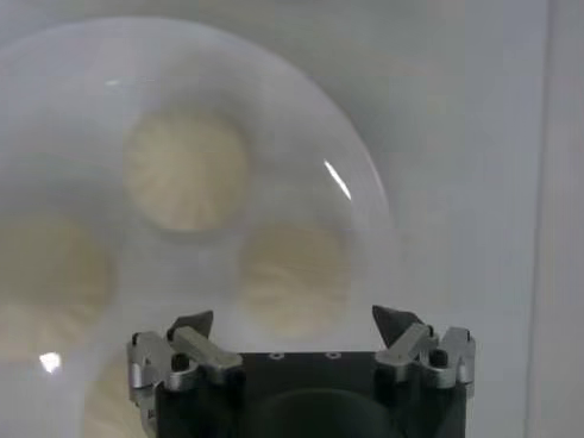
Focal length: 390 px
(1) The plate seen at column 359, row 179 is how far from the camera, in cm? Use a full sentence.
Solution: The plate seen at column 359, row 179 lies at roughly 28.1 cm from the camera.
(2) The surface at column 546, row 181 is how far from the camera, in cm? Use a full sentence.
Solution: The surface at column 546, row 181 lies at roughly 36.9 cm from the camera.
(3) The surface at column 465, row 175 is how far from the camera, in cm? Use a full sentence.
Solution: The surface at column 465, row 175 lies at roughly 34.0 cm from the camera.
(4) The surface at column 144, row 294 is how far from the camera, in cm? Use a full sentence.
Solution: The surface at column 144, row 294 lies at roughly 24.3 cm from the camera.
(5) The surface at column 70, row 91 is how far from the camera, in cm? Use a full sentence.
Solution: The surface at column 70, row 91 lies at roughly 22.2 cm from the camera.
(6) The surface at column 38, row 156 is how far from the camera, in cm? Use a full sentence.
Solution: The surface at column 38, row 156 lies at roughly 22.0 cm from the camera.
